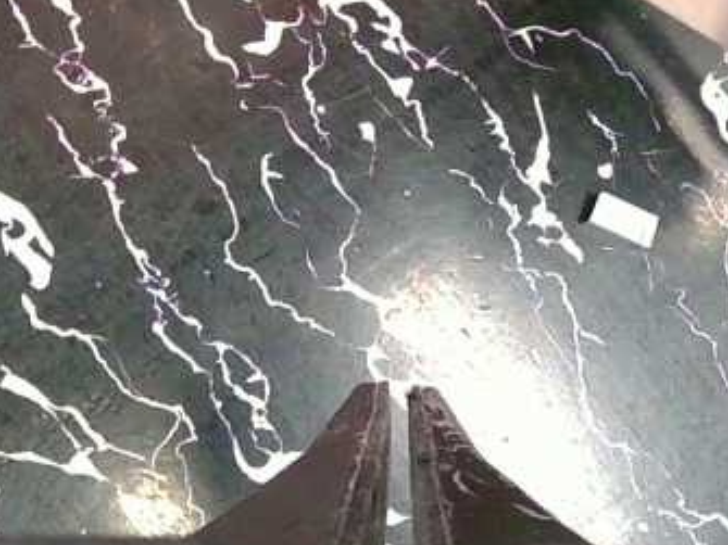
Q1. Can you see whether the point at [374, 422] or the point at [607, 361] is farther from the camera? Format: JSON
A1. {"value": "point at [607, 361]"}

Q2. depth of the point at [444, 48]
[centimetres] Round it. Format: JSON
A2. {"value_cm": 31}

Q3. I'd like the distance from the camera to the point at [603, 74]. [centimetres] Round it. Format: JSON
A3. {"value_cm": 32}

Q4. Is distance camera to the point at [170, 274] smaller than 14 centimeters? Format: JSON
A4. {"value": false}

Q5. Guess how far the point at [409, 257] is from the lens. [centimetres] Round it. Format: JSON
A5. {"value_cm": 30}

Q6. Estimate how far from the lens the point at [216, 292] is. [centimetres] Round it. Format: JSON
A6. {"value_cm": 29}

